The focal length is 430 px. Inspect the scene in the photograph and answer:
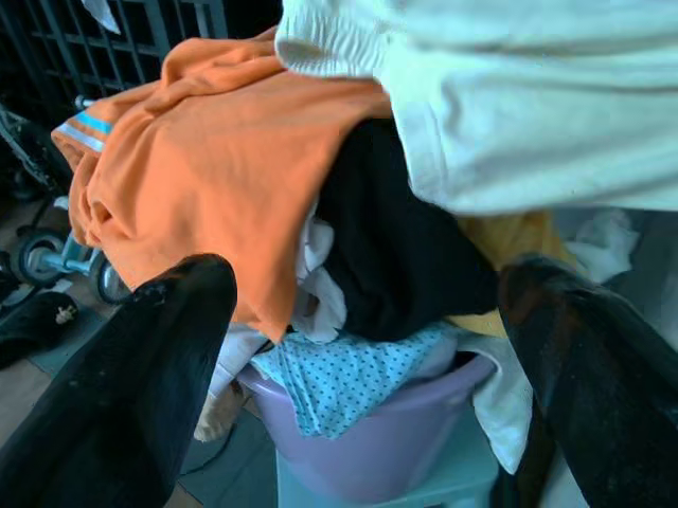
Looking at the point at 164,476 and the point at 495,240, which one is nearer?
the point at 164,476

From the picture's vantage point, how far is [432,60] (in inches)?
8.43

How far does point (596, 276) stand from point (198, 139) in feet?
1.060

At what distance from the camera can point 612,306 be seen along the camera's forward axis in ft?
0.238

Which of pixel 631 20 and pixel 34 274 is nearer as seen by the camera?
pixel 631 20

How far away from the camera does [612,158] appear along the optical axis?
193mm

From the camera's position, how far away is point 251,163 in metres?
0.257

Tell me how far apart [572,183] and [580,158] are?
0.012m

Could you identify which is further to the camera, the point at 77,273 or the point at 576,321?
the point at 77,273

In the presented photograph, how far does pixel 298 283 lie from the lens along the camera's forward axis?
11.48 inches

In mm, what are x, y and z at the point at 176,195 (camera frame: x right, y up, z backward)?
(-109, 38, -279)

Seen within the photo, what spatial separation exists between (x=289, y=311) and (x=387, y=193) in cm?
10.3

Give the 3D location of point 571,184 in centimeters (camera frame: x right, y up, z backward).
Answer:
(10.5, 3.2, -20.1)

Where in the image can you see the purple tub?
(382, 446)

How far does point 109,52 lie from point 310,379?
1.162 meters

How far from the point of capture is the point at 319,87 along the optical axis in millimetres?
262

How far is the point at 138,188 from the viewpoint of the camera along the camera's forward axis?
1.007ft

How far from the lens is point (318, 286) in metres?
0.297
